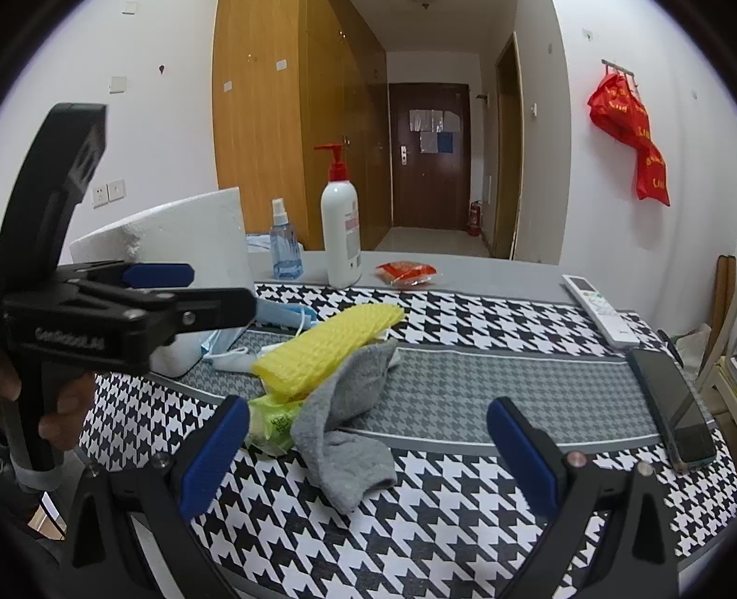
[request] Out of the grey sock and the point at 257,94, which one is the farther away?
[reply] I think the point at 257,94.
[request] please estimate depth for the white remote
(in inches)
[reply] I'd estimate 11.1 inches.
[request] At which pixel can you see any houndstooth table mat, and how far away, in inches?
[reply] 462,325, 12.1 inches
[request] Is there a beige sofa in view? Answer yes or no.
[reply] No
